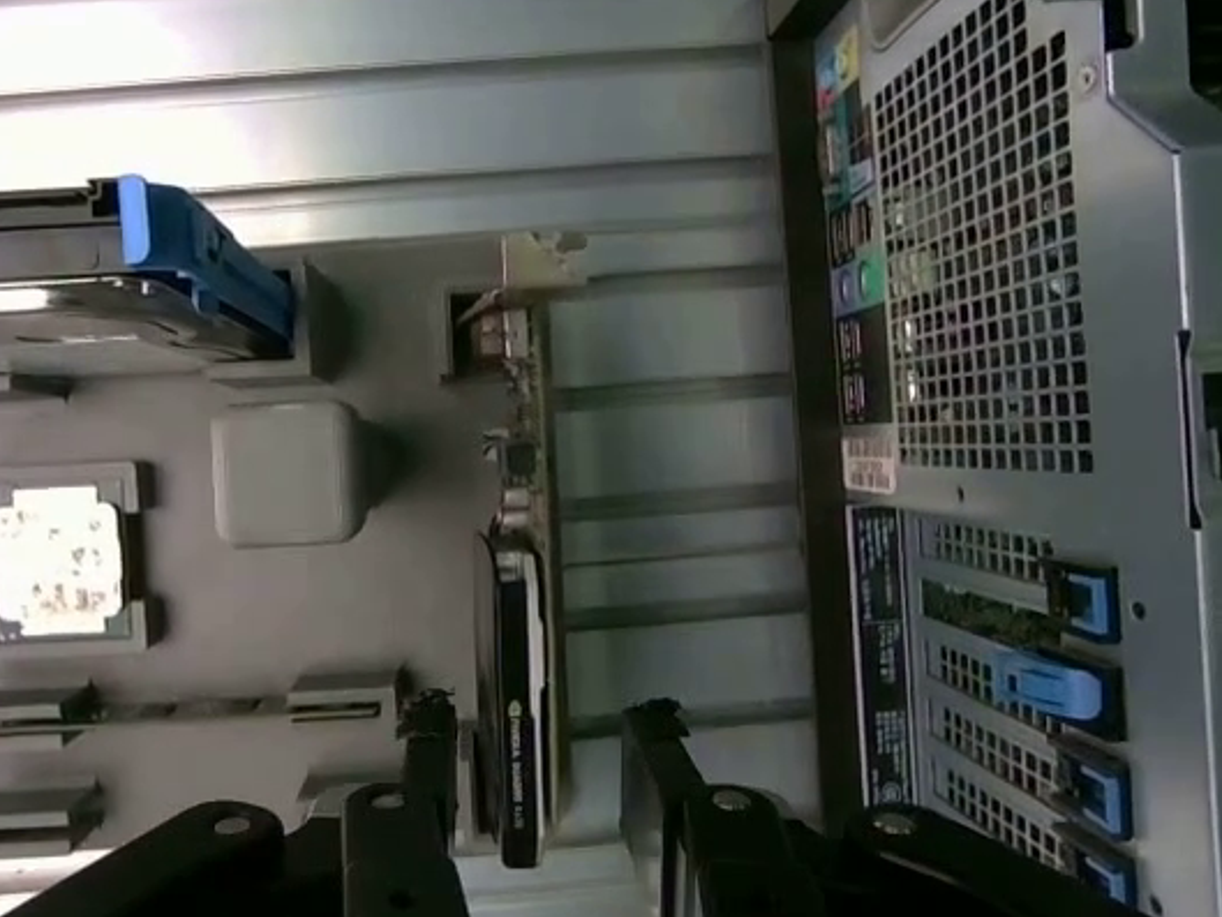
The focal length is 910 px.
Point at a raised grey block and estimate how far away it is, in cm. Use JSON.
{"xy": [289, 470], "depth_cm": 18.0}
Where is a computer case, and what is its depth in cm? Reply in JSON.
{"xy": [978, 243], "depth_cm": 22.0}
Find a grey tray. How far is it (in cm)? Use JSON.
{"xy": [215, 613], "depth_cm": 32.0}
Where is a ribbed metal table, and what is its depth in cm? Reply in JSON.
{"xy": [285, 35], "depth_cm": 32.2}
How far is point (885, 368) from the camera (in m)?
0.276
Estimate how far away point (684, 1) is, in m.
0.321
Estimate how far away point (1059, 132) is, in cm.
18.9
